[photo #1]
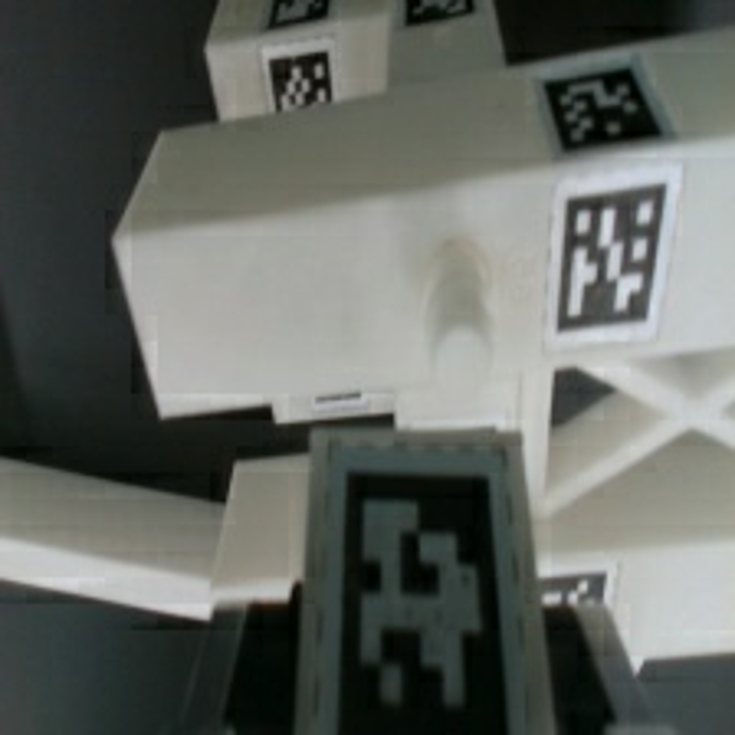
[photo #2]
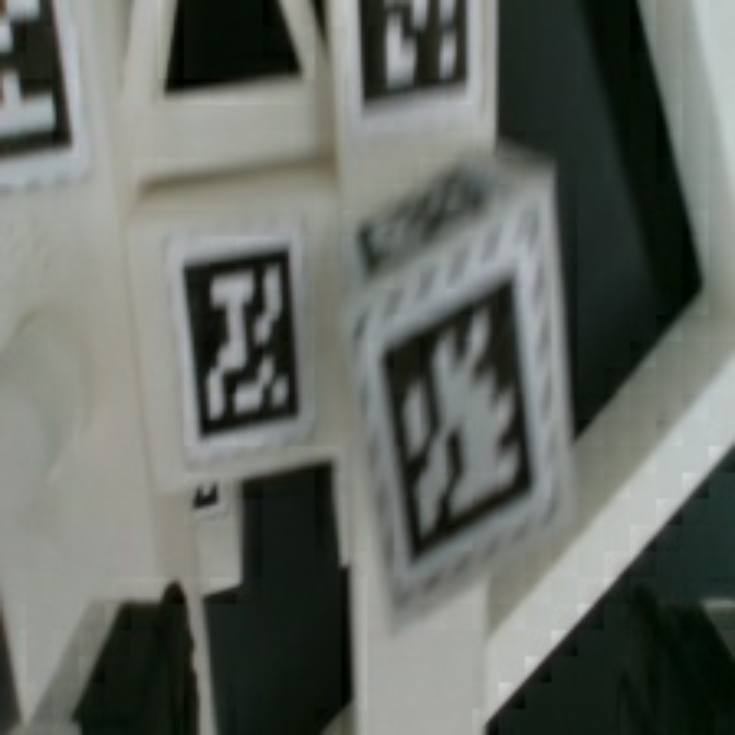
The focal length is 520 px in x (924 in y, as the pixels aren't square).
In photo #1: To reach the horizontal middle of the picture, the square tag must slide left.
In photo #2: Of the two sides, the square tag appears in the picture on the left.
